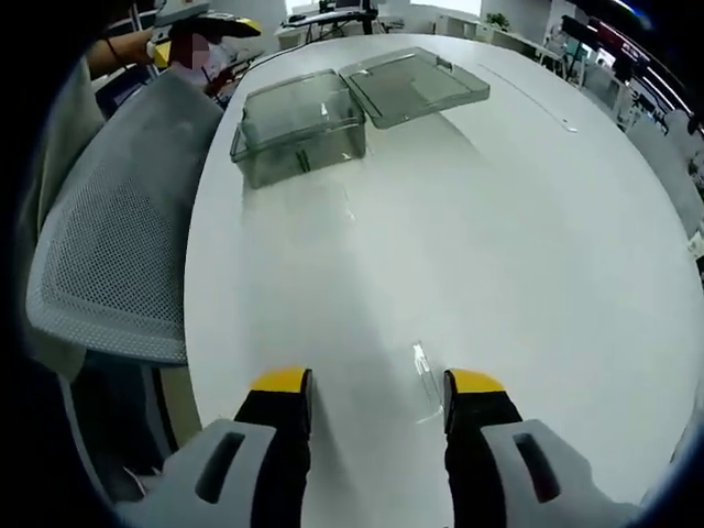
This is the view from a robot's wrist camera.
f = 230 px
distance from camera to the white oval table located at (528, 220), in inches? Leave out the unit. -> 6.6
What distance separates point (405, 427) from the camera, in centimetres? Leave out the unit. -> 11.3
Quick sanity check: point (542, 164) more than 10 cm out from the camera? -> Yes.
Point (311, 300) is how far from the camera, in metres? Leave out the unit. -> 0.148
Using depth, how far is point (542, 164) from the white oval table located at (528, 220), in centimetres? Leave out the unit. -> 10.9
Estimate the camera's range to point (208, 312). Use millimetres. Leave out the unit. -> 146
